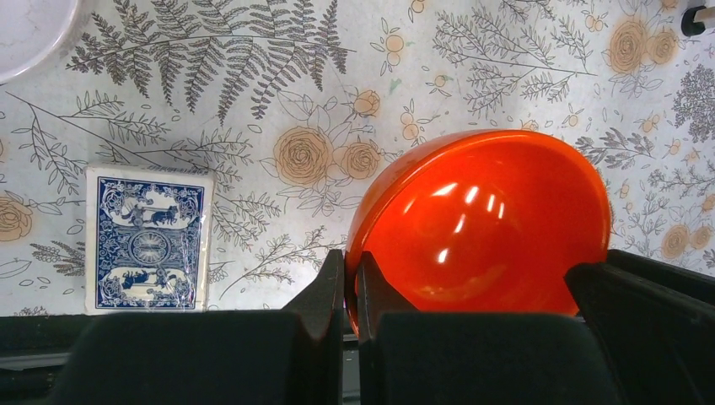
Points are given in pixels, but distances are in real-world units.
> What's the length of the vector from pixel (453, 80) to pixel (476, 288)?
Pixel (476, 288) lies at a distance from pixel (453, 80) of about 15.8 centimetres.
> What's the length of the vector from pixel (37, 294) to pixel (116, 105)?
Pixel (116, 105) lies at a distance from pixel (37, 294) of about 12.5 centimetres.
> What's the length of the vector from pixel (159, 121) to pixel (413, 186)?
Pixel (413, 186) lies at a distance from pixel (159, 121) of about 15.9 centimetres.
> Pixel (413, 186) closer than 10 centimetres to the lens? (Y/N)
N
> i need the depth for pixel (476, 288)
Measured from the camera, pixel (476, 288) is 17.8 centimetres away.
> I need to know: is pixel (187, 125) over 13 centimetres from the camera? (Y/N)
Y
